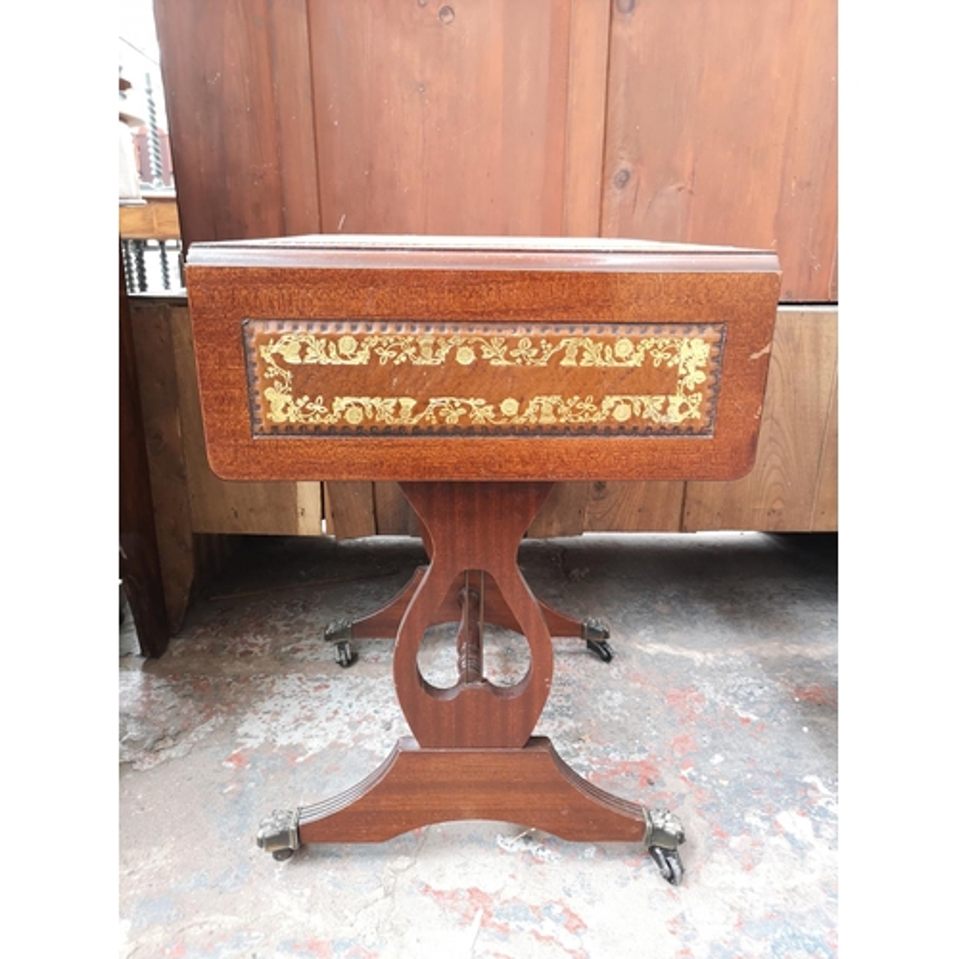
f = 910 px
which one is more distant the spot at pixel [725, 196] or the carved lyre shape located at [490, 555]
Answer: The farther one is the spot at pixel [725, 196].
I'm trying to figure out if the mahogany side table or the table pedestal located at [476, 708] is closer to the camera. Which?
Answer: The mahogany side table, I think.
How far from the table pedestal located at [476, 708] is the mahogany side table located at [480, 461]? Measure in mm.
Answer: Looks like 262 millimetres.
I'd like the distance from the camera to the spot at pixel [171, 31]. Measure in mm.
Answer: Looks like 1122 millimetres.
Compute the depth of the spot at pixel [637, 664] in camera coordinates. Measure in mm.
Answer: Close to 1203 millimetres.
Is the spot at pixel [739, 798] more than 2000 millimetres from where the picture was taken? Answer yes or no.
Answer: no
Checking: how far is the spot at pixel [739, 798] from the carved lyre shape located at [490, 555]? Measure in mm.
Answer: Looks like 400 millimetres.
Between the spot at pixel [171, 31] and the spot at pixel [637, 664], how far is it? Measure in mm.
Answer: About 999 millimetres.
